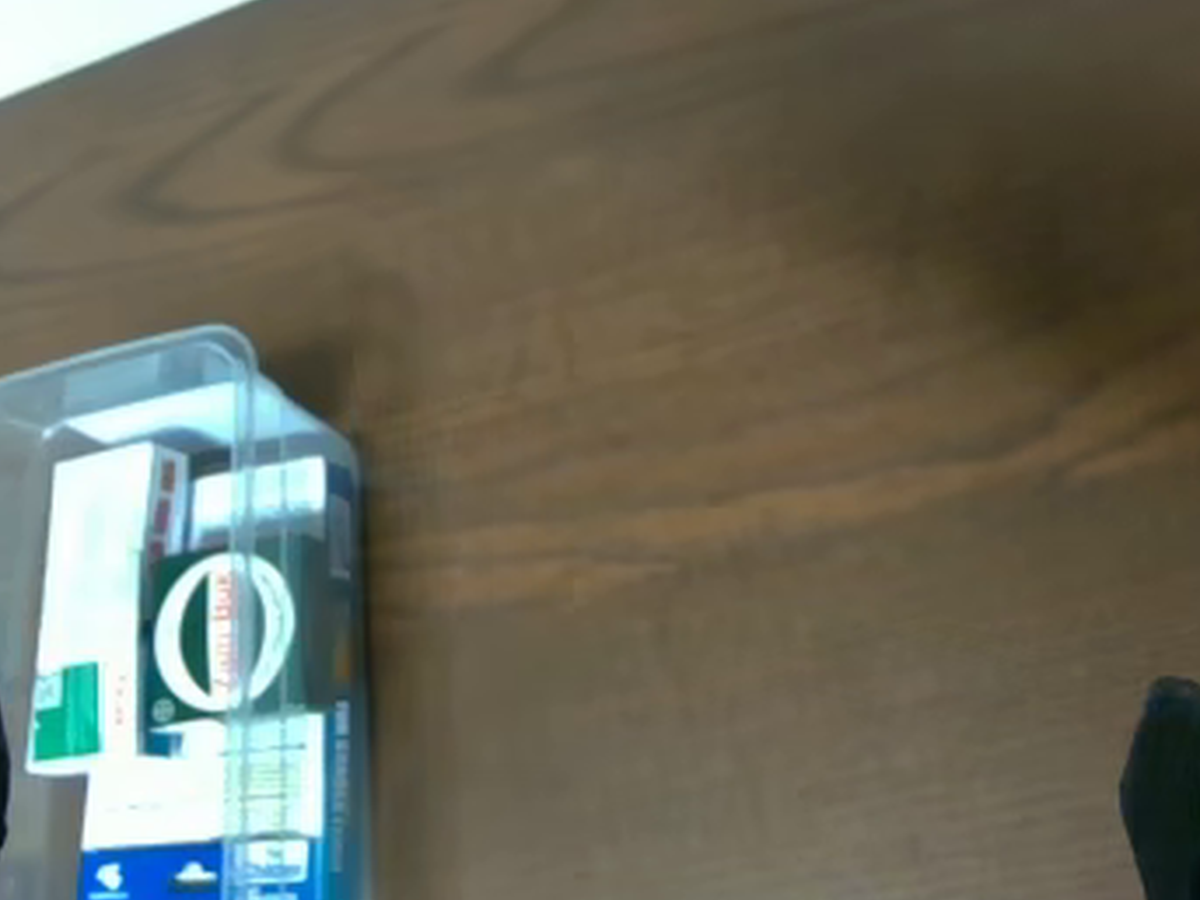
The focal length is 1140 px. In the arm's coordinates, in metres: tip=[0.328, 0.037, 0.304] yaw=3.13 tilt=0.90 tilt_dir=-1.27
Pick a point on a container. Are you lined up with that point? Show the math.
Container: at (173, 390)
Spot straight below the gripper: (915, 825)
Gap right in the image ≈ -0.250 m
Gap up in the image ≈ 0.152 m
Image right, in the arm's axes = (cos(yaw), sin(yaw)) = (cos(3.13), sin(3.13)) = (-1.000, 0.012)
Image up, in the arm's axes = (-sin(yaw), cos(yaw)) = (-0.012, -1.000)
Move = gap right × image right + gap up × image up = -0.250 × (-1.000, 0.012) + 0.152 × (-0.012, -1.000) = (0.248, -0.155) m
New position = tip + move = (0.328, 0.037) + (0.248, -0.155) = (0.576, -0.118) m
Length of the move = √(0.248² + (-0.155)²) = 0.292 m
Lined up (within 0.02 m)? 0.292 ≥ 0.02, so no
